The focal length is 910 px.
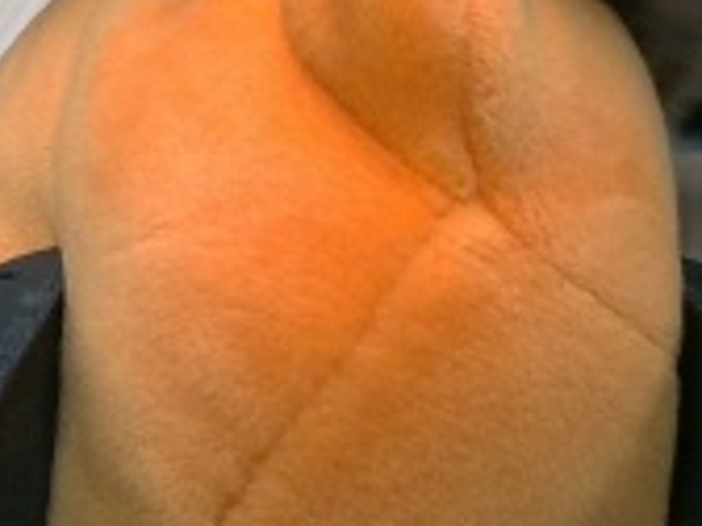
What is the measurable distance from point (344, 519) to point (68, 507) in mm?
24

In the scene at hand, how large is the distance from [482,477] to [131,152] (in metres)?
0.041

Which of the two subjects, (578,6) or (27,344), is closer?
(27,344)

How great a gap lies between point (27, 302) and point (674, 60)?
9.2 centimetres

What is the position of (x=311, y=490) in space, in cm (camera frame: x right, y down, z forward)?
(-0.3, 1.8, 7.3)

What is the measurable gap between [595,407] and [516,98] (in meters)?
0.027

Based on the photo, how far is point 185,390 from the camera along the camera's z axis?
73 mm

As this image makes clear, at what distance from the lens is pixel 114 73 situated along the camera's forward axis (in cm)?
8.6

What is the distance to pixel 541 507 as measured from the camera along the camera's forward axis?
7.6 centimetres

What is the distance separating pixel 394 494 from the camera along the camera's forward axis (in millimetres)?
73

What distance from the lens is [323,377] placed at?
7.3cm

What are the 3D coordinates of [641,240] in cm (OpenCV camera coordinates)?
(2.5, -0.2, 8.1)

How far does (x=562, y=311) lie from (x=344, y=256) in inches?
0.73

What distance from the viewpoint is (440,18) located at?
0.241ft

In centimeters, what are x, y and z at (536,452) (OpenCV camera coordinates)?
(1.5, 1.6, 7.6)

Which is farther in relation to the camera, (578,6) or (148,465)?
(578,6)

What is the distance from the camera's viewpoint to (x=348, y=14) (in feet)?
0.251

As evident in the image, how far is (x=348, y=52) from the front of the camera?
7.7cm

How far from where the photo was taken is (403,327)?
0.241 feet

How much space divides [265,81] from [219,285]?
19 mm
